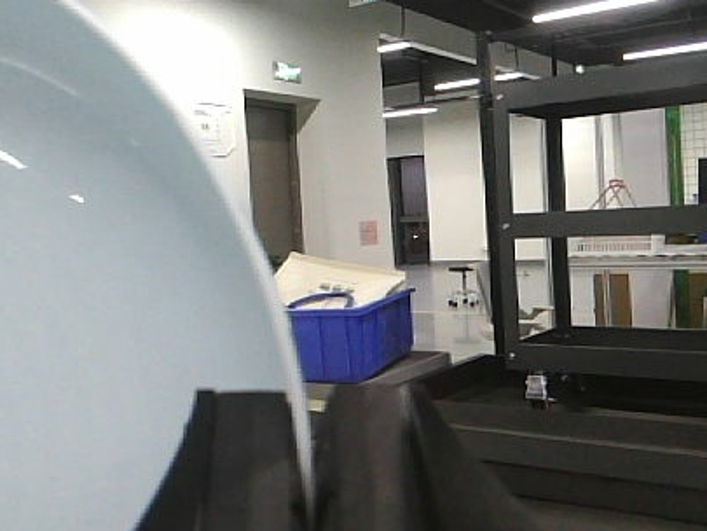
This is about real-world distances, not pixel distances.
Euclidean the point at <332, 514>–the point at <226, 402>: 0.022 m.
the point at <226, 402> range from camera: 0.106 m.
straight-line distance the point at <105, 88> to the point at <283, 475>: 0.079 m.
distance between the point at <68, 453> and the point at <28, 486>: 0.009 m.
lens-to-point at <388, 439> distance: 0.101 m.
